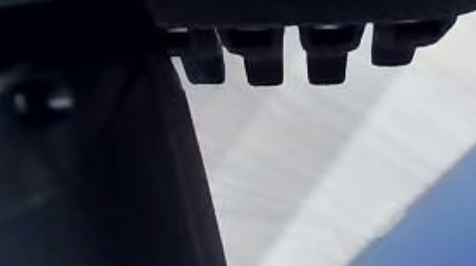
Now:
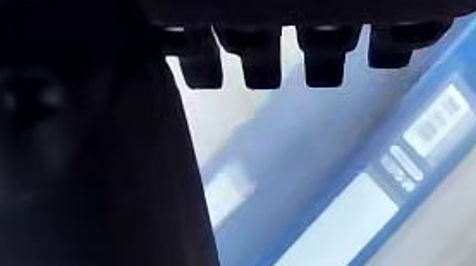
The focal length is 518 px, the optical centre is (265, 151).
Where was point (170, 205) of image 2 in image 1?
on the gripper
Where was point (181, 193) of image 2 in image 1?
on the gripper
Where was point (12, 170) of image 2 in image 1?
on the gripper
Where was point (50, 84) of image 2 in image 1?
on the gripper
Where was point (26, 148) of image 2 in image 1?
on the gripper
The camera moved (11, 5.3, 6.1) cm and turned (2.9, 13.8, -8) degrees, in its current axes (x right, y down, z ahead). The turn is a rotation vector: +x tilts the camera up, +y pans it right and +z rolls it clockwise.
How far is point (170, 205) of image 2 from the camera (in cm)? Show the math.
Match in image 1: it moves with the camera, so can't triangulate
Depth ≈ 6.7 cm
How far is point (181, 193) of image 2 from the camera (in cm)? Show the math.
Match in image 1: it moves with the camera, so can't triangulate
Depth ≈ 7.2 cm
